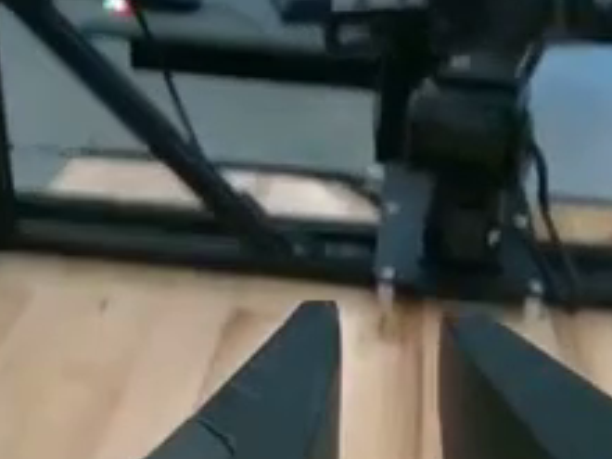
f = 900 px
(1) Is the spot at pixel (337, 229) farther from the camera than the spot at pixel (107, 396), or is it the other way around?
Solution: In this photo, of the spot at pixel (337, 229) and the spot at pixel (107, 396), the more distant one is the spot at pixel (337, 229).
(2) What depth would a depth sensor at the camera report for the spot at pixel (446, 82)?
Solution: The distance from the camera to the spot at pixel (446, 82) is 0.636 m.
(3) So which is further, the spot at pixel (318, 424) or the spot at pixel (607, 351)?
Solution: Measured from the camera, the farther of the spot at pixel (318, 424) and the spot at pixel (607, 351) is the spot at pixel (607, 351).
